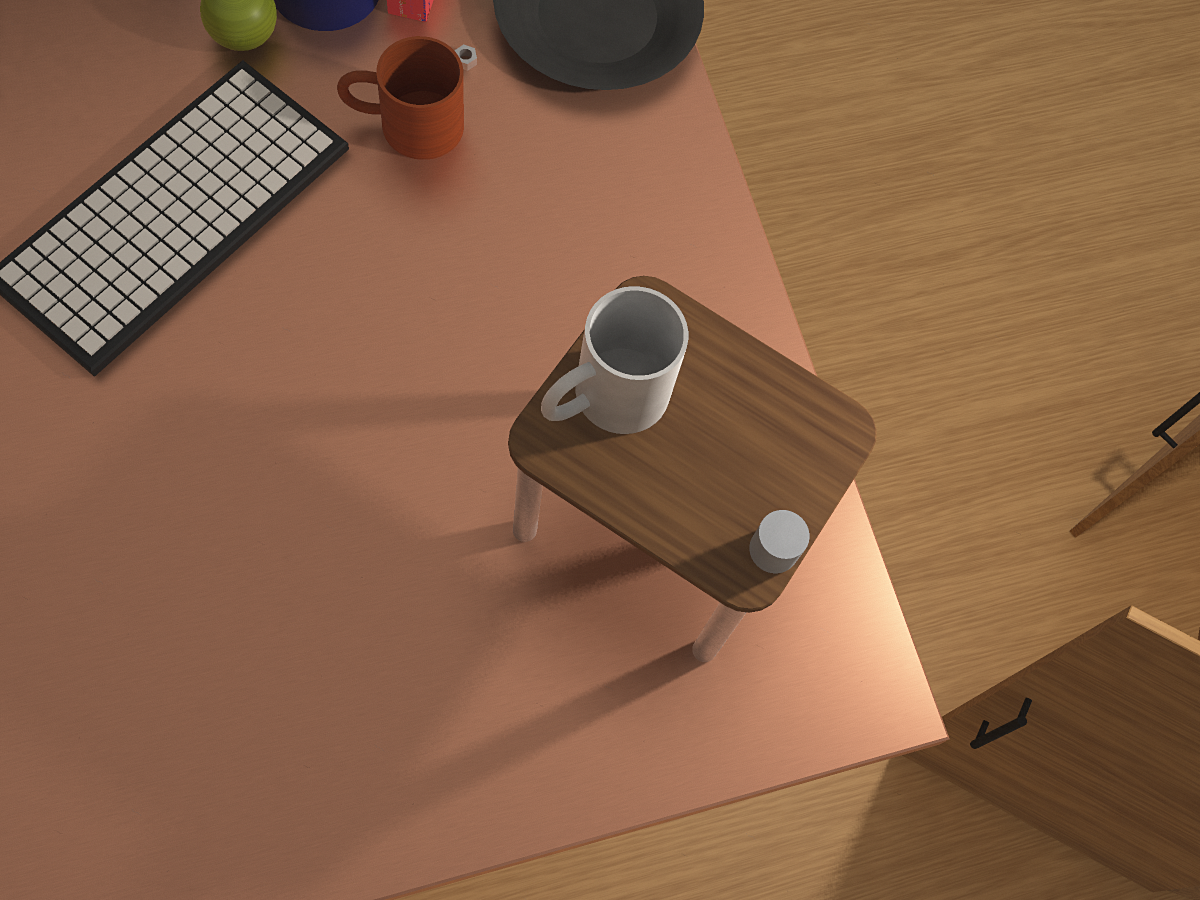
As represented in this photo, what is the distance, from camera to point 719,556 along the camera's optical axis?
0.927 meters

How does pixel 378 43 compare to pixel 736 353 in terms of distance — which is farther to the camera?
pixel 378 43

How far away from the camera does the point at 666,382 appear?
2.924ft

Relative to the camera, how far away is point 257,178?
119.6cm

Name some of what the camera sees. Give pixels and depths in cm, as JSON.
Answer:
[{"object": "mug", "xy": [416, 83], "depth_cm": 124.7}, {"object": "keyboard", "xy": [167, 216], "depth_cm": 117.8}]

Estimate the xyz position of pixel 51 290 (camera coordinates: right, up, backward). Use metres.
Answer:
(-0.456, 0.133, -1.141)

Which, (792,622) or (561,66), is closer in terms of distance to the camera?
(792,622)

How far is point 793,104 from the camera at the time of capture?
2.387m

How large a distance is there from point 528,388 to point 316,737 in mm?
334

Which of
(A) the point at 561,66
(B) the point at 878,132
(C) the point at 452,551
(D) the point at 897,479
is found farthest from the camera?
(B) the point at 878,132

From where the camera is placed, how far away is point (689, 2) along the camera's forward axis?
1305 mm

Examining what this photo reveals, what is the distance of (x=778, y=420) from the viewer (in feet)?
3.173

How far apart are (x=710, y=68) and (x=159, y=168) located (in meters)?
1.404

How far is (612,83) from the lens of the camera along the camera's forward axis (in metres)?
1.262

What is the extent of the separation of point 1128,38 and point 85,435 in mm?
2093

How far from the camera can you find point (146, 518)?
1.094m

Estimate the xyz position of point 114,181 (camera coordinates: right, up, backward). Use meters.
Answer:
(-0.418, 0.231, -1.183)

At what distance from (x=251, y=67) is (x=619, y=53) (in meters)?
0.338
